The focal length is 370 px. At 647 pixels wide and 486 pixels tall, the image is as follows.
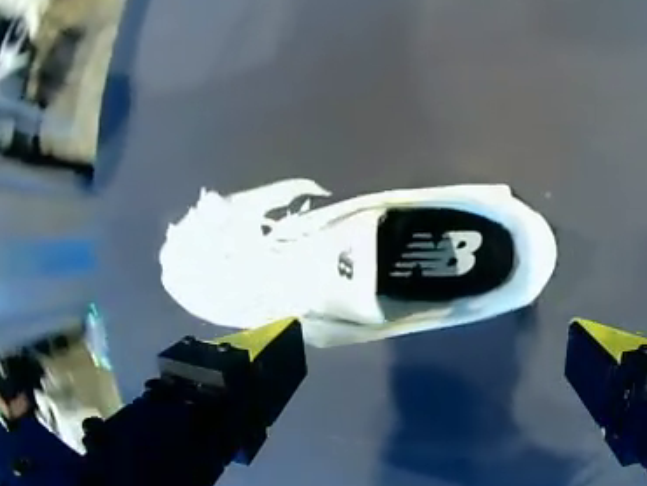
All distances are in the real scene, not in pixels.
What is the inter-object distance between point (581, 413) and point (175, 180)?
0.425 meters

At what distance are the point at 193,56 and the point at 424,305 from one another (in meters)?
0.327

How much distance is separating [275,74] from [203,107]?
8.2 cm

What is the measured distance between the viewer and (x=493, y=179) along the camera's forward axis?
0.812 ft

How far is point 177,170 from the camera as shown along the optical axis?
1.126 feet

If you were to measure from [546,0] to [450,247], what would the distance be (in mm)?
232

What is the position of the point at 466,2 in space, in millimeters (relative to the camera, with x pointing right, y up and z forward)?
(108, 202, 244)

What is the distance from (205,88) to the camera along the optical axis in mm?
330

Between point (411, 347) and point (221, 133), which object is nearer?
point (411, 347)

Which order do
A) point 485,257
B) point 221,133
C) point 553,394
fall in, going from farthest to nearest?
point 221,133 → point 553,394 → point 485,257

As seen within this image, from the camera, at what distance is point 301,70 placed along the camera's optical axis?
0.968 ft

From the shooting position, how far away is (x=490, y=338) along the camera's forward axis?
25.6 centimetres

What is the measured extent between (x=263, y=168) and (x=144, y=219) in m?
0.157

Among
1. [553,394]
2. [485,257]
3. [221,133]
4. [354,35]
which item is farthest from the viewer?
[221,133]

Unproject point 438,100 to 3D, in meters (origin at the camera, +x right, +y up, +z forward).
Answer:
(0.085, 0.110, 0.258)

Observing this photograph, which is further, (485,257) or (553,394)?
(553,394)

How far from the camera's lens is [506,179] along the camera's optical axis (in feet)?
0.801

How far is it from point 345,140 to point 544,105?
16.1 centimetres

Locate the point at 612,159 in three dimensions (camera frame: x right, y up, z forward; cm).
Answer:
(21.9, 6.0, 21.3)

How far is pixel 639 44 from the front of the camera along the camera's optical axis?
0.191 meters

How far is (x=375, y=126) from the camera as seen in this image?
276mm

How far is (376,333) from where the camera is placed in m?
0.184

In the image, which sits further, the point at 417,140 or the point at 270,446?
the point at 270,446
